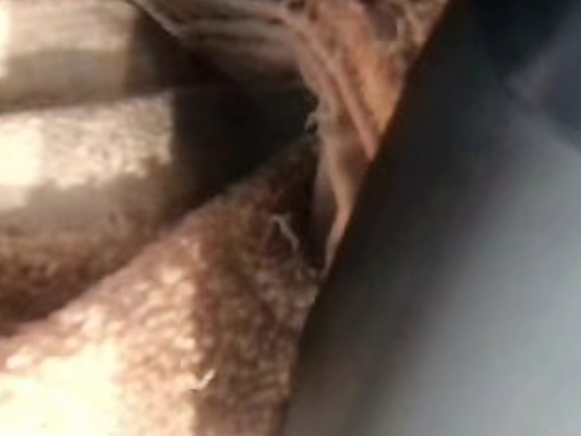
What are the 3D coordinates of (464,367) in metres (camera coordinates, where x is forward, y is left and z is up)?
(0.066, -0.020, -0.017)

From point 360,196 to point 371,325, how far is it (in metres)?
0.016

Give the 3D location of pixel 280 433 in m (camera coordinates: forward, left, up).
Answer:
(0.084, 0.001, -0.030)

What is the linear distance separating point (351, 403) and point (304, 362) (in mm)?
11

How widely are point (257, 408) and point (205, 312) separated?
1.6cm

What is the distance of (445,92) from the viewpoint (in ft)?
0.204

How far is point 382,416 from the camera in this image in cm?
7.0

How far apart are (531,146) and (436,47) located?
16mm

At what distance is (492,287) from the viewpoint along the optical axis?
0.206ft

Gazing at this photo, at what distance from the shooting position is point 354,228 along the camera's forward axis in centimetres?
7.6

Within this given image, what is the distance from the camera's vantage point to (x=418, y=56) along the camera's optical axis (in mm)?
67

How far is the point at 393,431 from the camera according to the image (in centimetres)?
7.0

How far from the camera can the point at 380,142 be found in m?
0.072

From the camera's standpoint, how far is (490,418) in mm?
67

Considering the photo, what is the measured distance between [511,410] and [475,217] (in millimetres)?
23

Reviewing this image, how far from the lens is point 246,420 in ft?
0.275

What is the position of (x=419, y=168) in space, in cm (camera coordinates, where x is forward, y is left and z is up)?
(6.6, -1.5, 0.6)
